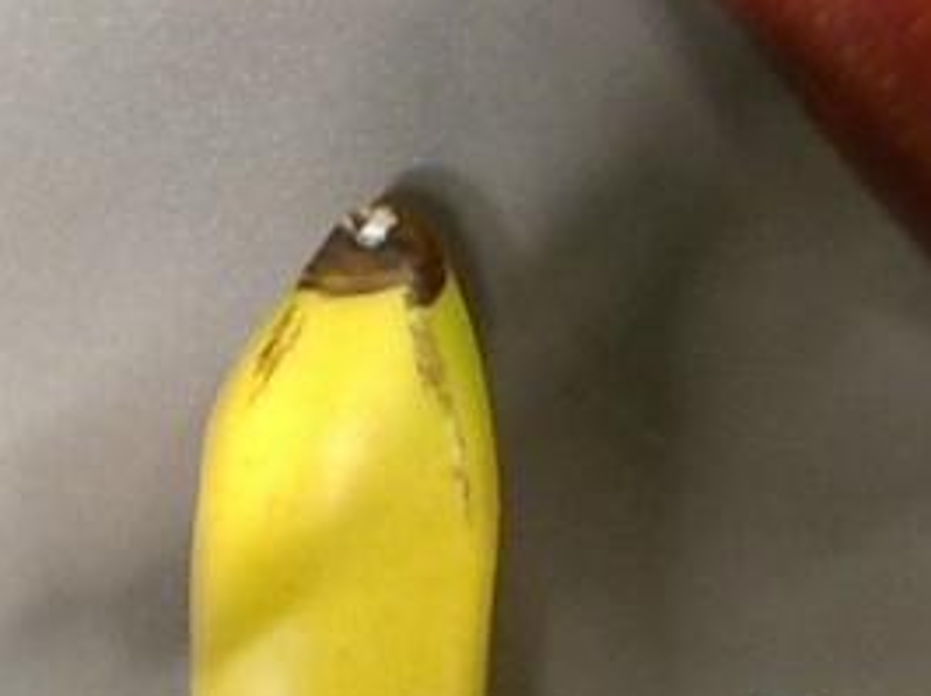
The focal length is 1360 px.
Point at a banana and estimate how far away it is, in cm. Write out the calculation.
Position in the image: (344, 536)
Edge pixels: (189, 653), (489, 625)
Span in the image = √((489 − 189)² + (653 − 625)²) = 301 px
Physical span ≈ 3.5 cm
Depth = focal length × physical span / span in the image = 1360 × 3.5 / 301 = 15.8 cm
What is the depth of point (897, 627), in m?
0.18
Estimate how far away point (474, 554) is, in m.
0.15
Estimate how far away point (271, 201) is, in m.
0.17
